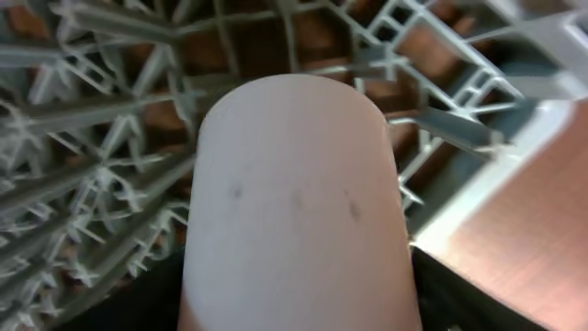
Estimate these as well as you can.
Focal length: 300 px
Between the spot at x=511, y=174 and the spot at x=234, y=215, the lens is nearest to the spot at x=234, y=215.
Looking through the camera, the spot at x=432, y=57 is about 17.3 cm away.
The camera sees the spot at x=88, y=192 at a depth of 21.7 cm.
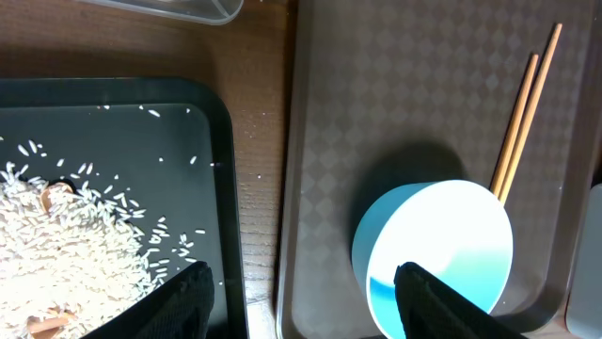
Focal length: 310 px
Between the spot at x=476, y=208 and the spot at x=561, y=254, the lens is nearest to the spot at x=476, y=208.
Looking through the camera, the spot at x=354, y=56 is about 21.3 cm away.
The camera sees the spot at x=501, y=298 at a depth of 29.5 cm.
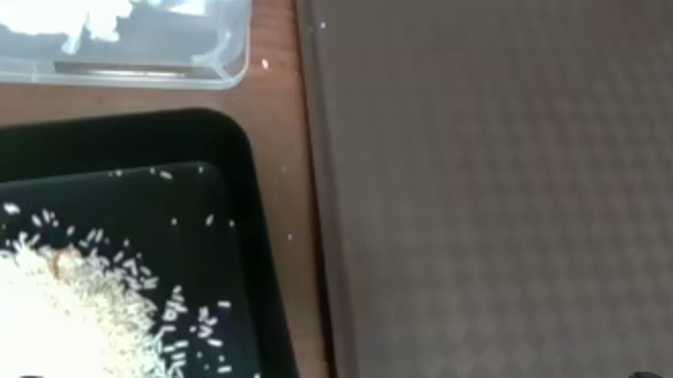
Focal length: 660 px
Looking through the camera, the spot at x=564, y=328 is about 36.6 cm away.
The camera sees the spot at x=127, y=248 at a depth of 33.5 cm.
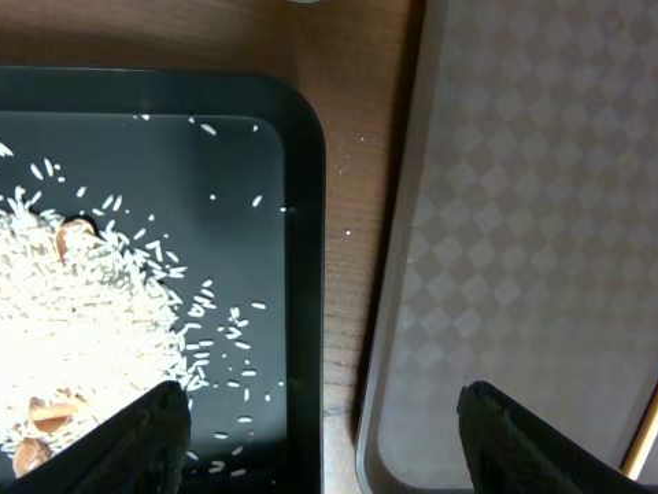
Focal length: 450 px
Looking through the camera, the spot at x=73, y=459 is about 6.2 cm away.
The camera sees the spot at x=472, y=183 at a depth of 20.8 cm.
